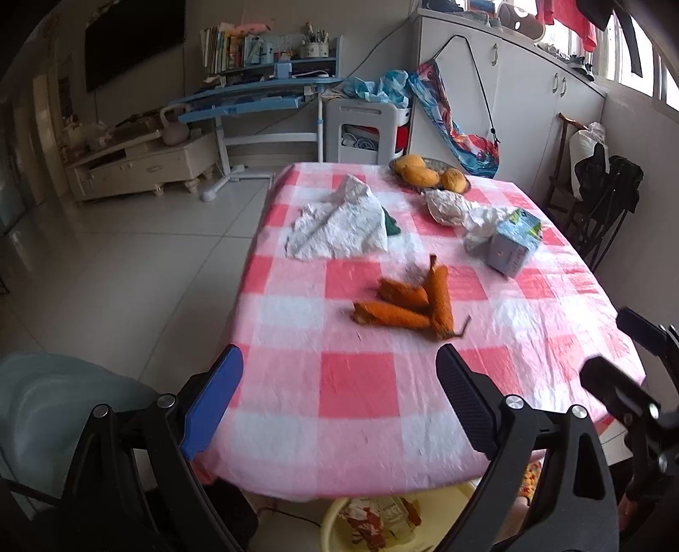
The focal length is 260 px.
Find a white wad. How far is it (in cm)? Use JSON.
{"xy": [449, 208], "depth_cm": 32.4}
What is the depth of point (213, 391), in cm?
8.2
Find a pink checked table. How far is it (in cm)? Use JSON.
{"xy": [361, 390], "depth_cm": 17.4}
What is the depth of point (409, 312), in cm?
21.0
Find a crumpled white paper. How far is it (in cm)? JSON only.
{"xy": [339, 221], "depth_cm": 28.6}
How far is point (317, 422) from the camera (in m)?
0.15
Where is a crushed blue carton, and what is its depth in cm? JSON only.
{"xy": [515, 242], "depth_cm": 23.4}
